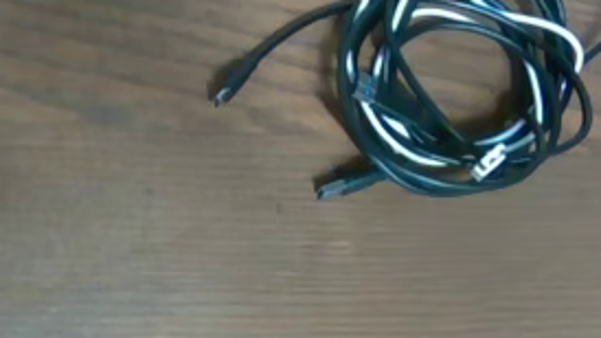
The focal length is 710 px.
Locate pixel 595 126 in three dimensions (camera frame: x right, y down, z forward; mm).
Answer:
(164, -22, 441)

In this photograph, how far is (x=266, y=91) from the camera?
1.160 feet

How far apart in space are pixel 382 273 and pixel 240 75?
0.121 m

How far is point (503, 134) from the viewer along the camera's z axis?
381 millimetres

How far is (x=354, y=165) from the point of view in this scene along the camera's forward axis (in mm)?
369

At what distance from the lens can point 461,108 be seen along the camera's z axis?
1.321ft

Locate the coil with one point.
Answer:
(373,69)

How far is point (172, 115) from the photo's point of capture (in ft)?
1.082

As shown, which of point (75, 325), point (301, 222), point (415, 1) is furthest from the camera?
point (415, 1)

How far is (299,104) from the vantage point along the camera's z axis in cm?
36.0

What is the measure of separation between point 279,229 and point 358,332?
0.213 ft

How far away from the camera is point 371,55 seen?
382 mm

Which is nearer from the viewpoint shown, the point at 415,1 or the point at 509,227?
the point at 415,1

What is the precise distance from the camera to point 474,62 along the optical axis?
0.411 metres

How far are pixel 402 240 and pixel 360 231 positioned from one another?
0.024 meters

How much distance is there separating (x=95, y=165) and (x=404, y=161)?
15.0 centimetres

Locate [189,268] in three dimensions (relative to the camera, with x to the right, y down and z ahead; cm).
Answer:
(-5.1, 4.6, 32.1)

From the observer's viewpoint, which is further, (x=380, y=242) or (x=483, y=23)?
(x=483, y=23)
